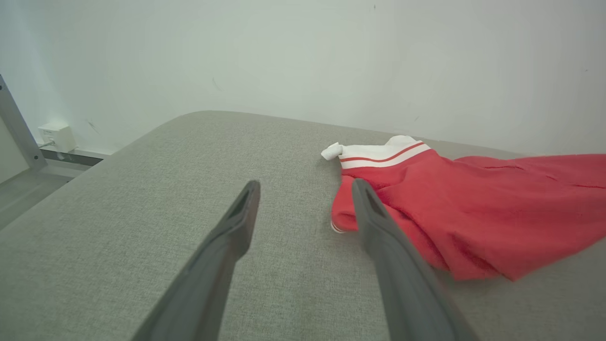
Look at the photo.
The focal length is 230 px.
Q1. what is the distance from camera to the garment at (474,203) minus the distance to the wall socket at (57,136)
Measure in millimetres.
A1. -529

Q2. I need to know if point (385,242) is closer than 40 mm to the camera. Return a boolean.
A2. false

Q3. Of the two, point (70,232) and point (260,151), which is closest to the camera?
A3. point (70,232)

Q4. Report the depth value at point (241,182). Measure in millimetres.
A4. 282

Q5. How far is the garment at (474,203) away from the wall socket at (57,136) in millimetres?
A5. 1148

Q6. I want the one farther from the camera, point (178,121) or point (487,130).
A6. point (487,130)

